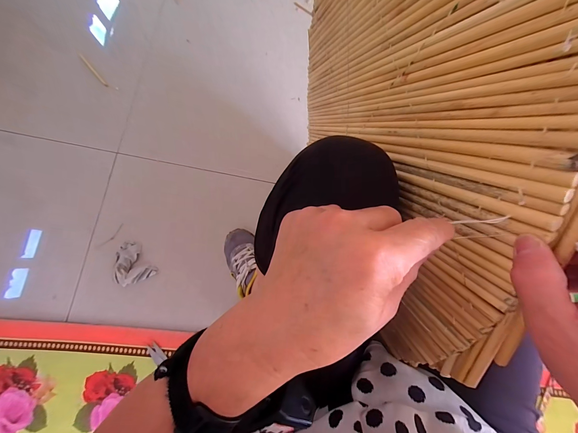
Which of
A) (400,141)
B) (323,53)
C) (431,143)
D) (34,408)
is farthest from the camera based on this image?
(34,408)

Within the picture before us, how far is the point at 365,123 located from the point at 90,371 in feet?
2.61

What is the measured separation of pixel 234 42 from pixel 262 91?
15.3cm

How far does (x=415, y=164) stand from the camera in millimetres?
245

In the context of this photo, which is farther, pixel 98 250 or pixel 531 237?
pixel 98 250

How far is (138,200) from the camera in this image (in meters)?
0.69

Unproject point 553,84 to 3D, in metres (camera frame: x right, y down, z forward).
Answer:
(0.135, -0.067, 0.133)

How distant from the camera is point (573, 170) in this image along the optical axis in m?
0.13

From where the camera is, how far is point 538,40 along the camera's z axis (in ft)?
0.45

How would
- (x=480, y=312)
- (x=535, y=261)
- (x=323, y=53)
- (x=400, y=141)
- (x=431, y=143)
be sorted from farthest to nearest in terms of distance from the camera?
(x=323, y=53) > (x=400, y=141) > (x=431, y=143) > (x=480, y=312) > (x=535, y=261)

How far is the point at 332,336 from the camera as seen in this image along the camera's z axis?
12.8 centimetres

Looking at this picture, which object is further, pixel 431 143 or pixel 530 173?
pixel 431 143

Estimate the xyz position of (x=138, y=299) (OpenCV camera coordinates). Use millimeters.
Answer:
(-387, 214, 671)

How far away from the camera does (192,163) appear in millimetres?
741

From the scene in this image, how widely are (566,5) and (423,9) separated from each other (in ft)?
0.39

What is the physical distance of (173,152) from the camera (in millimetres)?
735

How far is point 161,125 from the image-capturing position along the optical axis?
747 mm

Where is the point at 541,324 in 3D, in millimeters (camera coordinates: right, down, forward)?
(131, 56, 136)

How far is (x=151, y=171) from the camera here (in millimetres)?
699

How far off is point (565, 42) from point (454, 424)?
295 mm

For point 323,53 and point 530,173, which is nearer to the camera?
point 530,173

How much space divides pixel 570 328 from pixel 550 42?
0.14 m

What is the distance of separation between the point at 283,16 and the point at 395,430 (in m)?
0.95
